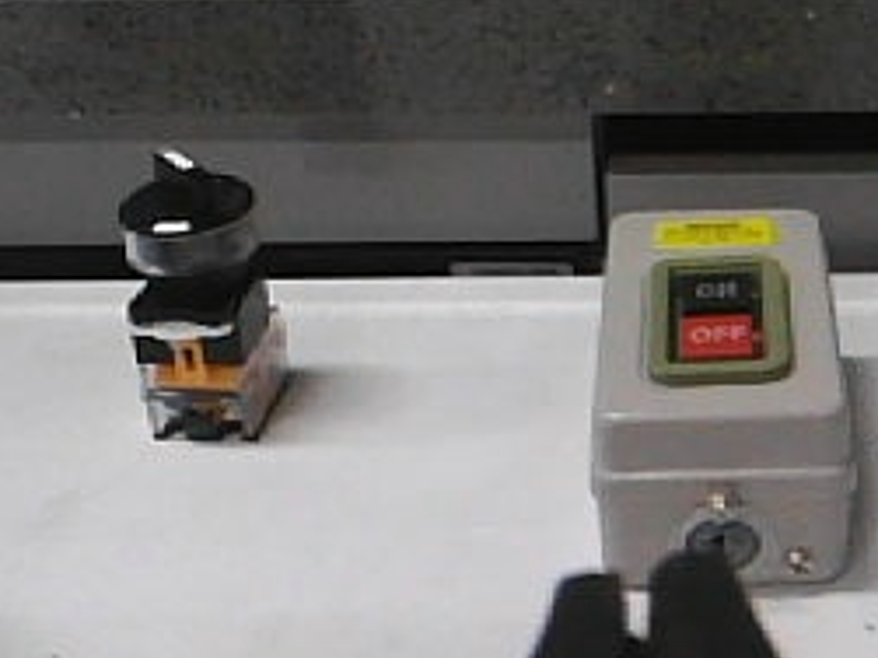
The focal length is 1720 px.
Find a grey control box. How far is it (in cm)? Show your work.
Position in the image: (722, 397)
Endpoints: (596, 397), (848, 397)
Span in pixels = 848 - 596 = 252 px
Real span ≈ 5.6 cm
Depth = focal length · real span / span in pixels = 1720 · 5.6 / 252 = 38.2 cm
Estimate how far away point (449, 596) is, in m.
0.401
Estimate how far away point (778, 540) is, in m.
0.388
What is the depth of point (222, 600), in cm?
40.3
